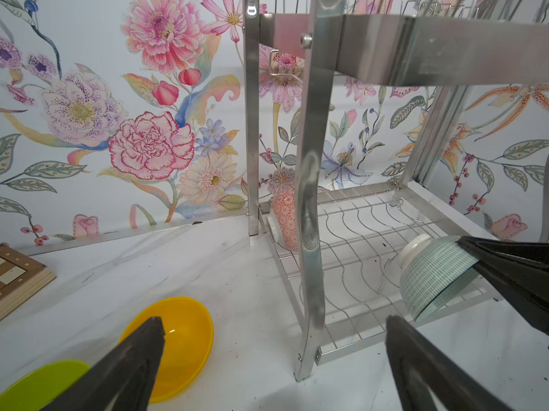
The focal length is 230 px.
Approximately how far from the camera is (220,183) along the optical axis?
1.814ft

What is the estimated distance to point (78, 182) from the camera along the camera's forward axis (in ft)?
1.46

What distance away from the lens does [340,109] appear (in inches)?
22.14

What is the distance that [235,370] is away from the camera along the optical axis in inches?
12.38

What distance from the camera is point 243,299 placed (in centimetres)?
39.1

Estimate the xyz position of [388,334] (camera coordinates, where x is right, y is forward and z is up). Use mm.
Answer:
(46, 96, -49)

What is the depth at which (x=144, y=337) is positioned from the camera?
0.08 metres

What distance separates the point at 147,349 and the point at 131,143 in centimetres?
45.4

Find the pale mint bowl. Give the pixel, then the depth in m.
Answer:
(437,274), 0.225 m

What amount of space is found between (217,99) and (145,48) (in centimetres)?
13.4

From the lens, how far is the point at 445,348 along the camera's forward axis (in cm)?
34.8

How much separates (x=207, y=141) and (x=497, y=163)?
0.70 meters

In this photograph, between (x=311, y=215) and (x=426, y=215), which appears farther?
(x=426, y=215)

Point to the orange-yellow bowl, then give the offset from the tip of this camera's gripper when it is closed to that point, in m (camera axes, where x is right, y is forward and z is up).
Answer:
(180,341), offset (-0.129, 0.229, -0.127)

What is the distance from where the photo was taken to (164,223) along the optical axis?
55.1cm

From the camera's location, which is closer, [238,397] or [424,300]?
[424,300]

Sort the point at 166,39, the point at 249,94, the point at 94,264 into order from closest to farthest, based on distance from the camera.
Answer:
the point at 249,94
the point at 166,39
the point at 94,264

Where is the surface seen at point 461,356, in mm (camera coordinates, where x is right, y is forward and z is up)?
(271, 340, -205)

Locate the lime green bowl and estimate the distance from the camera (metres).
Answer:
(38, 384), 0.261 metres

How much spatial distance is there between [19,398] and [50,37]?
16.96 inches
